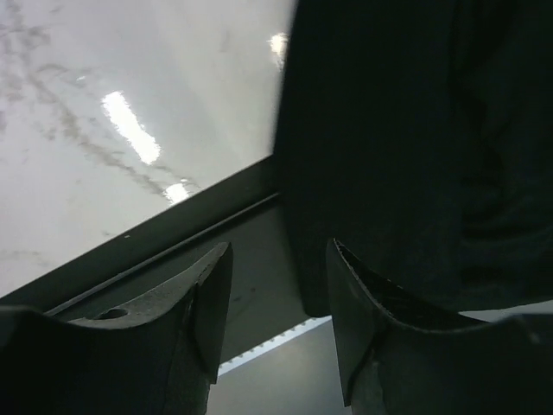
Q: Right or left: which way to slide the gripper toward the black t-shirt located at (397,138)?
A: Right, as far as I can tell.
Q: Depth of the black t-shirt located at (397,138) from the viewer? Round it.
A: The black t-shirt located at (397,138) sits about 0.25 metres away.
